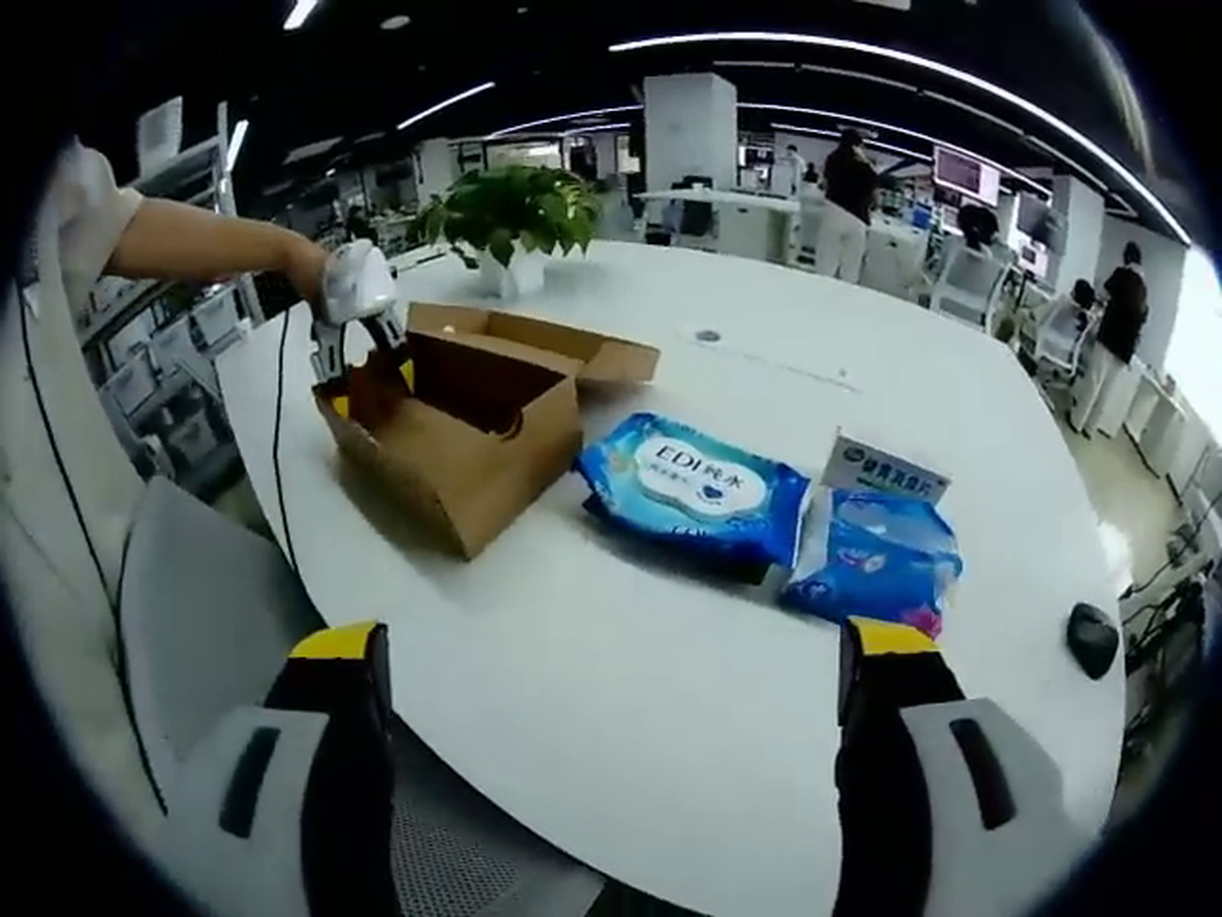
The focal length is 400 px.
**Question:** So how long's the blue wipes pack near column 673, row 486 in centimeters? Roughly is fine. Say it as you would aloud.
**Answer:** seventeen centimetres

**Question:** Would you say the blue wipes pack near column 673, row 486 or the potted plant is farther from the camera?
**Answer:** the potted plant

